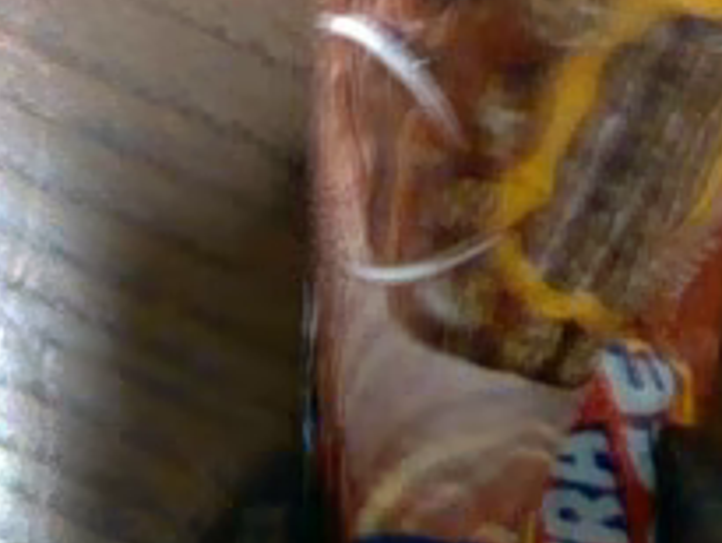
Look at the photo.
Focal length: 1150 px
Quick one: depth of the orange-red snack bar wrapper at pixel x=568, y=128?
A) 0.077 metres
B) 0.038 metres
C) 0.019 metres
A
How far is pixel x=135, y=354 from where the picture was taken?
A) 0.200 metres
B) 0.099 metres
B
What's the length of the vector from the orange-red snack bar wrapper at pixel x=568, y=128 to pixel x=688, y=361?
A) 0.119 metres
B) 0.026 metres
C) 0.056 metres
B
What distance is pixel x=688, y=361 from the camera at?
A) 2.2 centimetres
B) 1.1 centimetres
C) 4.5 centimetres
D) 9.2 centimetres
D
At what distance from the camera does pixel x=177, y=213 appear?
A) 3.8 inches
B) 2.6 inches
A
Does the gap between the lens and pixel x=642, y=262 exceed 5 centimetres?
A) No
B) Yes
B
